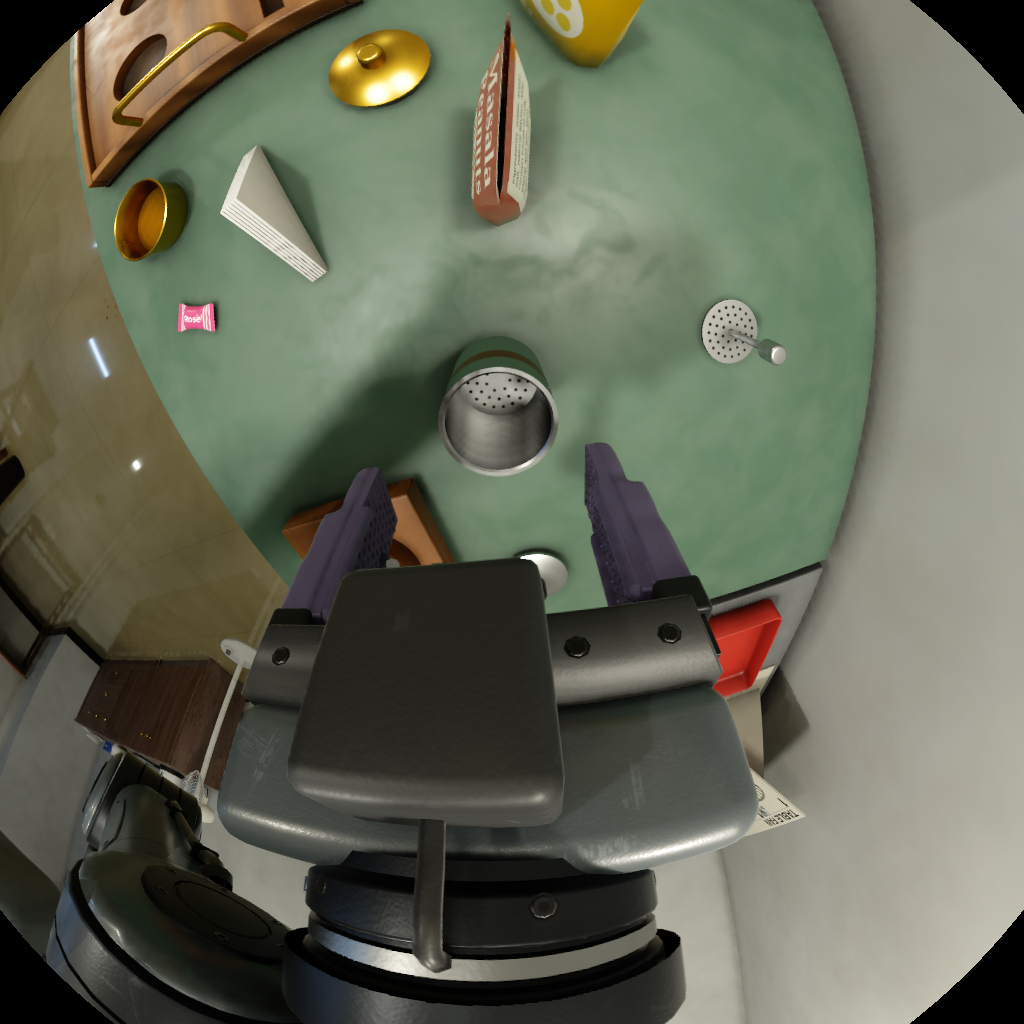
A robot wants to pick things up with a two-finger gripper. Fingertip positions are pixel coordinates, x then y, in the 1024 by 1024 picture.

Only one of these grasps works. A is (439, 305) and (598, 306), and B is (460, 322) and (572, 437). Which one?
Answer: B

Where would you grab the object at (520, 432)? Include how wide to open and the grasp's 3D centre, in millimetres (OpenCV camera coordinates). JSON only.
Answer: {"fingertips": [[425, 403], [570, 401]], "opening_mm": 78, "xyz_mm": [-7, -59, 201]}

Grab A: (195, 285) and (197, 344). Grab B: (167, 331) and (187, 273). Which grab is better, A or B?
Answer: A

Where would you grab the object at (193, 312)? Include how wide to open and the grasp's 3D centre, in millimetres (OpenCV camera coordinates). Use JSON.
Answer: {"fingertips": [[197, 344], [198, 290]], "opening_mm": 41, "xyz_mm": [-223, -138, 189]}

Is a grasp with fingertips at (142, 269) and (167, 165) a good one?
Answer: Yes

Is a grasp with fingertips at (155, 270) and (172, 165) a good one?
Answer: Yes

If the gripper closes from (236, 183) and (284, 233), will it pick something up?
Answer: No

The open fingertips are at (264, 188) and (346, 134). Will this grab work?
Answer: No

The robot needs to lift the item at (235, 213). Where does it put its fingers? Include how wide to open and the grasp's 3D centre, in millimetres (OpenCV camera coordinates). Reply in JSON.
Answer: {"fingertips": [[229, 236], [293, 177]], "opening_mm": 51, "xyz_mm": [-138, -166, 135]}

